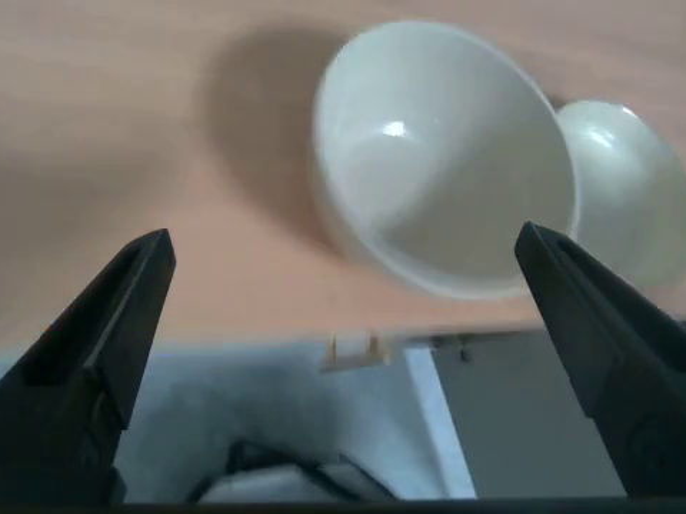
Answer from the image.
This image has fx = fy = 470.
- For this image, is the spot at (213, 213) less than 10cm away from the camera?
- Nope.
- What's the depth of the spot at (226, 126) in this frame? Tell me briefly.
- Roughly 22.7cm from the viewpoint.
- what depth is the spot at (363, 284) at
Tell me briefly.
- Around 22.9cm.
